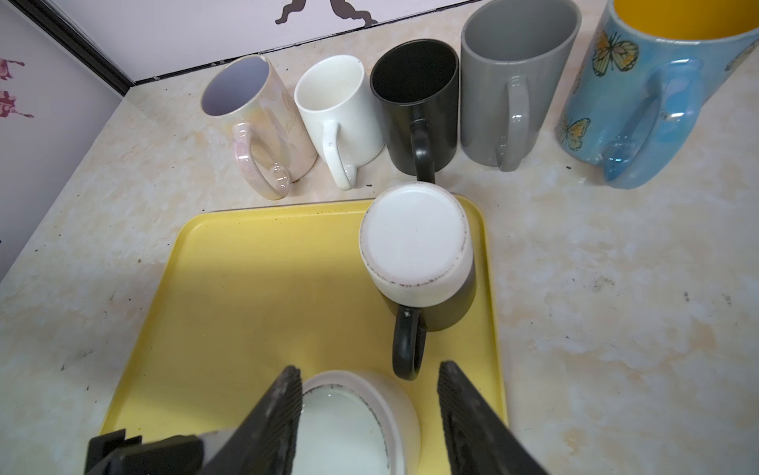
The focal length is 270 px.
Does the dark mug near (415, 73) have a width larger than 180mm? nope
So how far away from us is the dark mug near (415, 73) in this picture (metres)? roughly 0.273m
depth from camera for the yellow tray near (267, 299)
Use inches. roughly 11.4in
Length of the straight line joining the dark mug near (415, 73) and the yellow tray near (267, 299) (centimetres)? roughly 27.3cm
